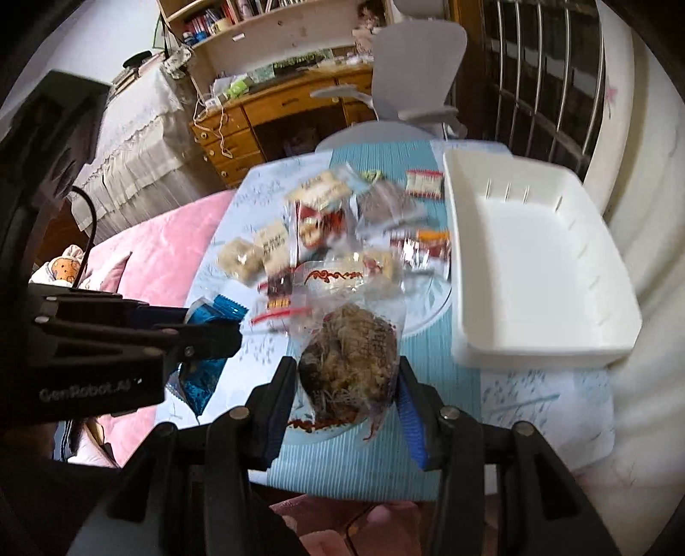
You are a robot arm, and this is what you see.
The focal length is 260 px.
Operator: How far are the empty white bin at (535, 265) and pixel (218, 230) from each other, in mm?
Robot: 589
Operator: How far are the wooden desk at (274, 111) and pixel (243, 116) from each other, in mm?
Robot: 174
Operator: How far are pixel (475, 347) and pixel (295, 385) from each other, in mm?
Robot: 153
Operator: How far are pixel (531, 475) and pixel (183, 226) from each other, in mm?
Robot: 1007
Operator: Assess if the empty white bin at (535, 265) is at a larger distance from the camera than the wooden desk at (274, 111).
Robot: No
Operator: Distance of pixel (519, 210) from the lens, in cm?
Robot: 36.5
